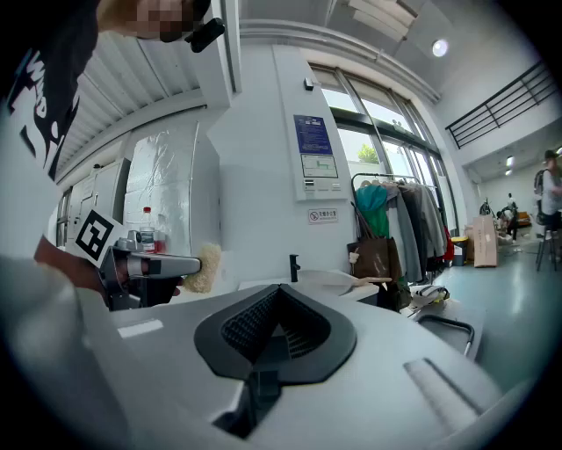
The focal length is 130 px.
- Who's farther from the camera here, the pan @ 330,278 or pixel 288,97?
= pixel 288,97
- Pixel 319,162: less than 200 cm from camera?
= yes
- Need depth of pixel 357,159 from the camera. (in cm) Digits only.
= 153
- Please tell me whether pixel 217,257 or pixel 206,169 is farther from the camera.
= pixel 206,169
- Camera distance of pixel 212,110, in cm? Digits only.
= 101
